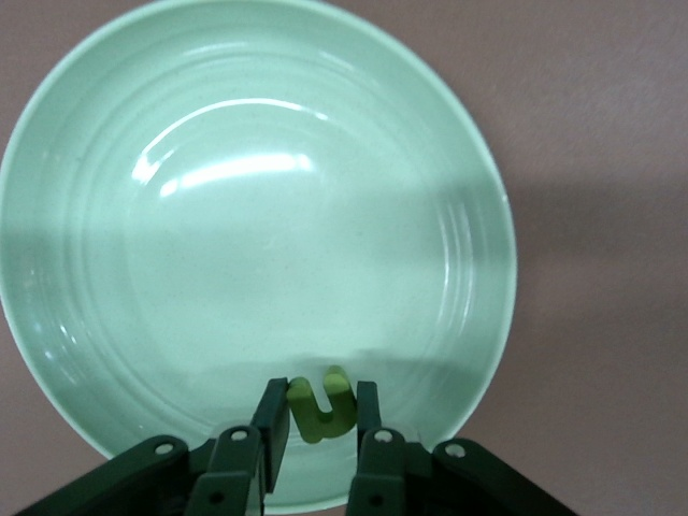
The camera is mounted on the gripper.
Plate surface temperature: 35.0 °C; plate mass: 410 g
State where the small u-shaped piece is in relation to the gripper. Between the two black fingers.
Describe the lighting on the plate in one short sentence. Bright glare reflects off its glossy surface, with soft shadows toward the lower part.
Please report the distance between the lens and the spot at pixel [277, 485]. approximately 18.1 cm
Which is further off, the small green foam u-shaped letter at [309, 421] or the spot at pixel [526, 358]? the spot at pixel [526, 358]
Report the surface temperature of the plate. 35.0 °C
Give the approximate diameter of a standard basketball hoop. About 46 cm (18 inches).
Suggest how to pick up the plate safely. Grip it gently by the rim.
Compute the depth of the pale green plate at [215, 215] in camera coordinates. approximately 17.5 cm
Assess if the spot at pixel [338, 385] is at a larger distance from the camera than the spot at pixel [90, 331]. nope
